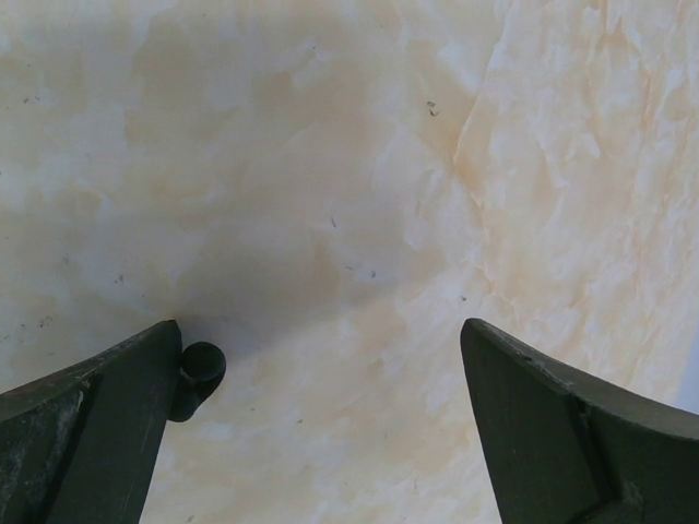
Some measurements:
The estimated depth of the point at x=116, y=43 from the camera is 0.118m.
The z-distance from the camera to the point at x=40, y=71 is 0.112m.
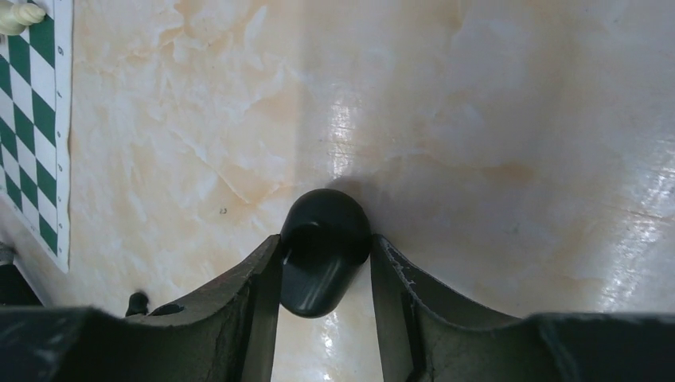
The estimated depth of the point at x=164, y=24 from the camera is 0.182m.
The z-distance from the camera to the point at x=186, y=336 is 0.048m.
